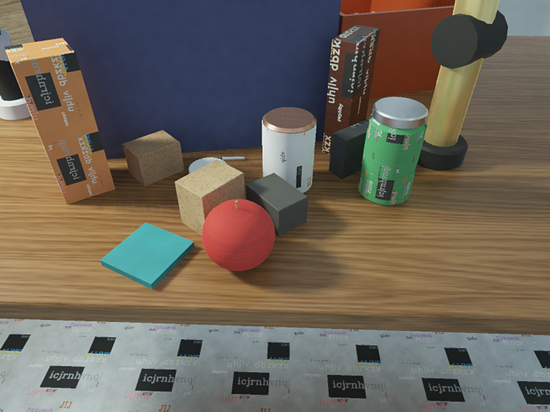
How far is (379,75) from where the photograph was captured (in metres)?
0.841

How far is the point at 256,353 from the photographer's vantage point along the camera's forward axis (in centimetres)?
143.9

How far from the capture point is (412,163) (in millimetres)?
535

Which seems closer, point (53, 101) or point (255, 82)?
point (53, 101)

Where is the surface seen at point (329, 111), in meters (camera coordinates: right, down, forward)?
(0.086, -0.150, 0.643)

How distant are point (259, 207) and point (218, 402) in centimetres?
106.4

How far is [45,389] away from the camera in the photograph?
1331 millimetres

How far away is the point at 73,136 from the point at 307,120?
0.308 m

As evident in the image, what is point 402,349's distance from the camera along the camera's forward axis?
1455 mm

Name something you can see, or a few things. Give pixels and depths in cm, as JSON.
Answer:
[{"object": "can", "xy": [289, 145], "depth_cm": 53.5}, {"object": "tile", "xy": [148, 255], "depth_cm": 48.4}, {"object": "box", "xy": [207, 191], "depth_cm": 48.6}]

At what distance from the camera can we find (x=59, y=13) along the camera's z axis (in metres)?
0.531

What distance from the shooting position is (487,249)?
508mm

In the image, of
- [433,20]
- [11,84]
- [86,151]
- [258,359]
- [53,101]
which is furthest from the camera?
[258,359]

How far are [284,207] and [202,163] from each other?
19.0cm

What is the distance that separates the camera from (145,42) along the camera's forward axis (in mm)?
571

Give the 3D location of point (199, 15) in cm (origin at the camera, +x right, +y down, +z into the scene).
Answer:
(-10.5, -26.4, 56.2)

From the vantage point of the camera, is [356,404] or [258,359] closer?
[356,404]

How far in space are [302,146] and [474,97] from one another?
0.543 m
